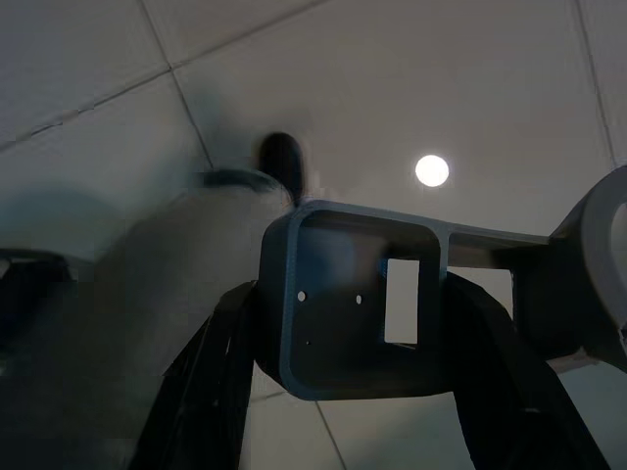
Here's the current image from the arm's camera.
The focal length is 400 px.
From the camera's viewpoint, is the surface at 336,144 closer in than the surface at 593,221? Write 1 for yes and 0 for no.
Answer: 0
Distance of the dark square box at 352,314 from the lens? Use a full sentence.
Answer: The dark square box at 352,314 lies at roughly 11.1 cm from the camera.
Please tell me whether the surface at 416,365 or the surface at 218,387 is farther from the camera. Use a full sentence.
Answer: Of the surface at 416,365 and the surface at 218,387, the more remote from the camera is the surface at 416,365.
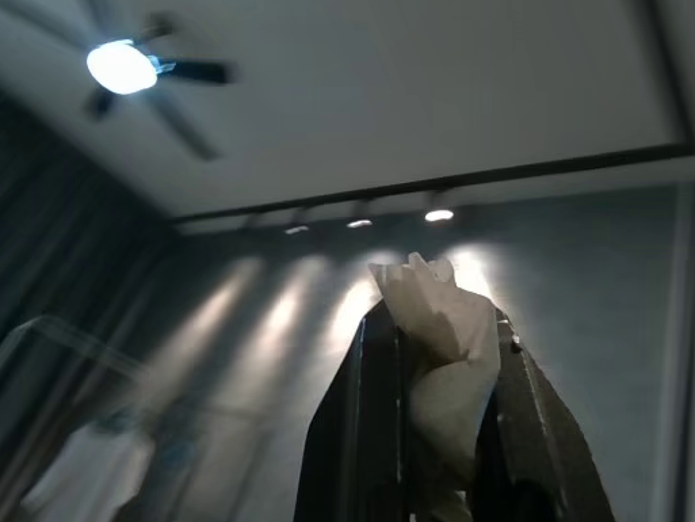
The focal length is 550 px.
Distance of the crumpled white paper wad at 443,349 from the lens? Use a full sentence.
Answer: The crumpled white paper wad at 443,349 lies at roughly 8.3 cm from the camera.
